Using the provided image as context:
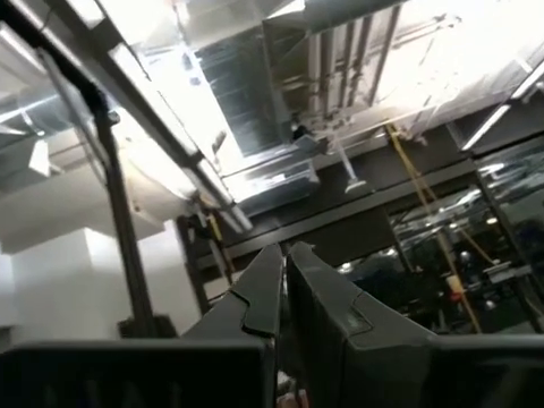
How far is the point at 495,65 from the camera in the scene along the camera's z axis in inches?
154.97

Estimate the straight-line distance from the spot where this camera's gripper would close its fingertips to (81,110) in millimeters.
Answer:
994

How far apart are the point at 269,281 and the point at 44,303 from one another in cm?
448.5

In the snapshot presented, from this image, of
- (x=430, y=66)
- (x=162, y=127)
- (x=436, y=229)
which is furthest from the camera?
(x=436, y=229)

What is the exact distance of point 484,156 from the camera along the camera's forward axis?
493.7cm

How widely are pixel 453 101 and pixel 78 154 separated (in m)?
4.074

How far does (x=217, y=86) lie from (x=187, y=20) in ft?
1.845

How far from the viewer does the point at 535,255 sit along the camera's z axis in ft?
14.955

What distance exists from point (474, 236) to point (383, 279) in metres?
1.294

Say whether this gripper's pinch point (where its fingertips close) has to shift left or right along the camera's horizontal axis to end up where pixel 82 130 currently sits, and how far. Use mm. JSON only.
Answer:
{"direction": "left", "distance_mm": 480}

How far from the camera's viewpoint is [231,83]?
255.3cm

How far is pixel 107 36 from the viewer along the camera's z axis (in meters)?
1.195

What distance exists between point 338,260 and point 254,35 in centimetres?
310.6

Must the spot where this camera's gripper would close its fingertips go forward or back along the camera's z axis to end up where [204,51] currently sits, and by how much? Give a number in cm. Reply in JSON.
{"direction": "forward", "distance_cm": 210.0}

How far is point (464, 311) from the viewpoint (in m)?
3.675

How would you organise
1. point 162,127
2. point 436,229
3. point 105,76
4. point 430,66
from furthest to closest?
point 436,229 → point 430,66 → point 162,127 → point 105,76

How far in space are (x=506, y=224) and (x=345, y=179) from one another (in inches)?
79.40

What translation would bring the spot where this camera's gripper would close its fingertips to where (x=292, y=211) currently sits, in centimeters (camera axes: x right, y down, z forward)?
(26.4, 7.9, 477.1)

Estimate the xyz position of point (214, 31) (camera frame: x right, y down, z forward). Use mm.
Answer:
(-334, -1002, 2101)

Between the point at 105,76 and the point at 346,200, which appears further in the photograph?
the point at 346,200

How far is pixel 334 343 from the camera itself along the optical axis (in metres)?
0.062

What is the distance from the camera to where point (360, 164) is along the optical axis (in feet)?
16.369

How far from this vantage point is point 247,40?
2243mm

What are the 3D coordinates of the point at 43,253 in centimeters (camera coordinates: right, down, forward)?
(-250.0, 54.0, 388.3)

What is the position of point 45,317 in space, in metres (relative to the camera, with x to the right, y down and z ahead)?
(-2.354, 1.186, 3.694)

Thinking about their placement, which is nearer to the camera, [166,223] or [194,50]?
[194,50]

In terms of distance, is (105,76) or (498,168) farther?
(498,168)
